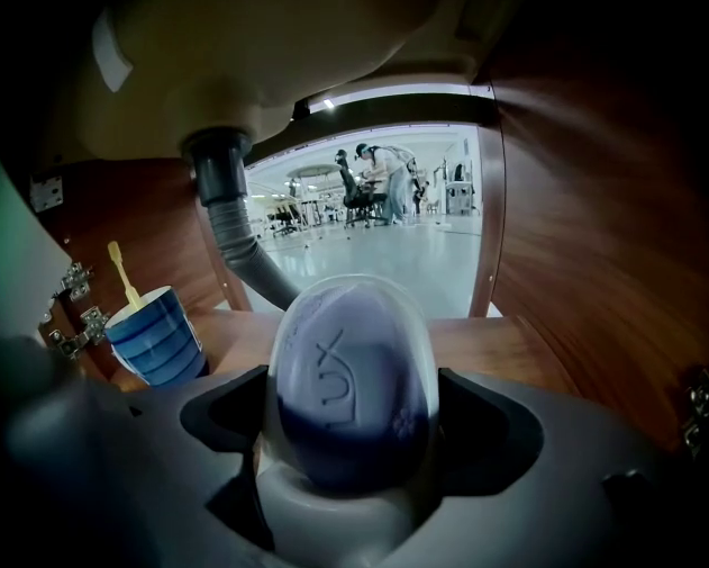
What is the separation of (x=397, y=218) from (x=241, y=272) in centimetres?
258.6

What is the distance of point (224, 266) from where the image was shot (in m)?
0.358

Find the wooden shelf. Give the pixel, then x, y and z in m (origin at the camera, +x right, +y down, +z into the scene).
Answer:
(498, 340), at (0.138, 0.054, 0.131)

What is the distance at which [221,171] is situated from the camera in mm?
92

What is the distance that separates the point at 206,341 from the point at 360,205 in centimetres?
242.7

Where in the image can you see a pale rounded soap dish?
(334, 508)

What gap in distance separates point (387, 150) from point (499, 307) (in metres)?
2.614

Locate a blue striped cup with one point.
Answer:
[158, 334]

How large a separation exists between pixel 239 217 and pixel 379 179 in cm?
250.6

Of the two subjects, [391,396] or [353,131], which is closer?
[391,396]

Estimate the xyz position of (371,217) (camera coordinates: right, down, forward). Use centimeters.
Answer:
(25.3, -99.7, 245.9)

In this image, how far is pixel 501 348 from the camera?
0.400 feet

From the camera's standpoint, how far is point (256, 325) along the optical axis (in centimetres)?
20.6

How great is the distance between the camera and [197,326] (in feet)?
0.717

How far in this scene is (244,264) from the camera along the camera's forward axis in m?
0.128

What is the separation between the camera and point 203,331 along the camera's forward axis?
0.671 feet

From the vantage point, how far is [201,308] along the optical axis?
0.925 feet

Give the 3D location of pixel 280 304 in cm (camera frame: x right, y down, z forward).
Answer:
(-8.2, 2.2, 17.9)

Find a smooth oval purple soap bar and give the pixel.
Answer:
(351, 368)

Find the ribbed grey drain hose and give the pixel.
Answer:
[238,250]

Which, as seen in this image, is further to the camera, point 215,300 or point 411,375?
point 215,300

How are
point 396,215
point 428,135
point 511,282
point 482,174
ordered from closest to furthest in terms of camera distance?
1. point 511,282
2. point 482,174
3. point 396,215
4. point 428,135
